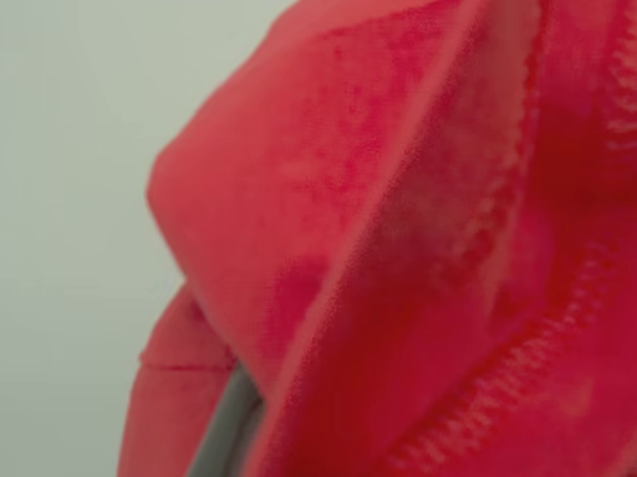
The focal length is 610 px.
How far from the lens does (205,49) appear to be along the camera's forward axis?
45.4 centimetres

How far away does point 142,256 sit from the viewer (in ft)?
1.738

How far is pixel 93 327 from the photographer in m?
0.559

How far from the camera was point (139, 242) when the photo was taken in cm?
52.4

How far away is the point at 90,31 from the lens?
442mm

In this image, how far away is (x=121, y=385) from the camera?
1.942 feet

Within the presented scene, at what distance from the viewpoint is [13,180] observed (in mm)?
490

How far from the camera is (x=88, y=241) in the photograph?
52.1 centimetres

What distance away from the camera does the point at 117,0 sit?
434mm

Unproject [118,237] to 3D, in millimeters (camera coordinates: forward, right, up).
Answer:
(521, -170, 0)

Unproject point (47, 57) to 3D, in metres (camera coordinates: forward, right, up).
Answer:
(0.448, -0.200, 0.134)

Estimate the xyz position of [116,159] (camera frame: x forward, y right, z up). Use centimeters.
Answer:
(48.9, -16.1, 6.3)
